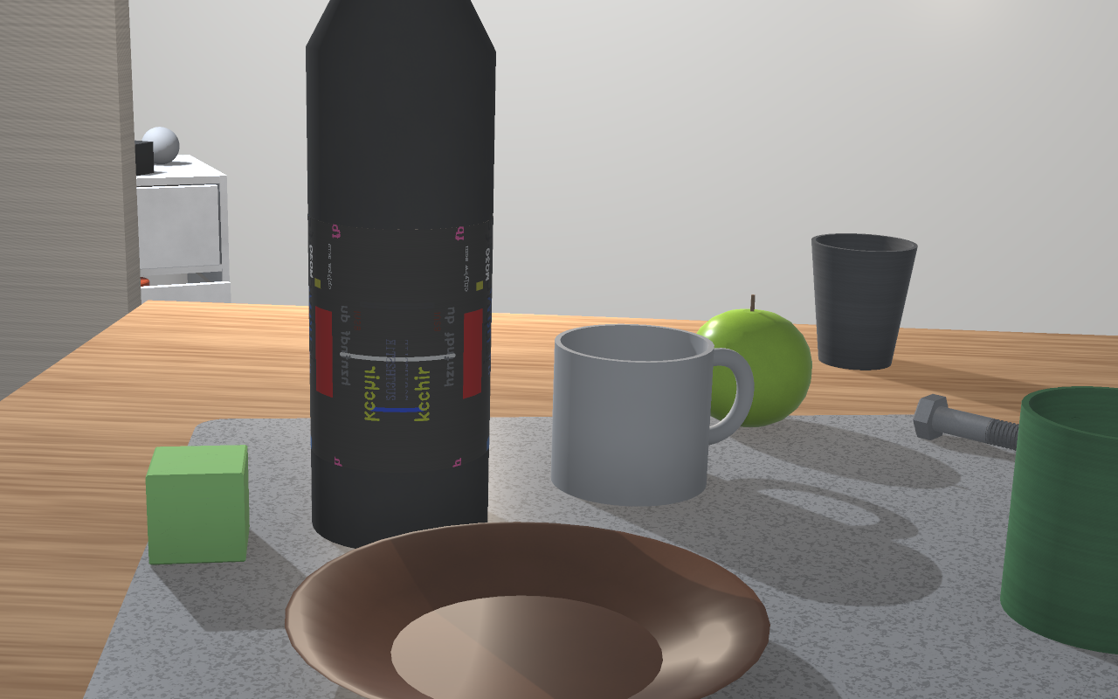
In this photo, of the cup at (859, 297) and the block at (197, 504), the more distant one is the cup.
The bolt at (961, 424) is at a depth of 88 cm.
The range from the camera to the plate at (526, 616) is 62 cm.
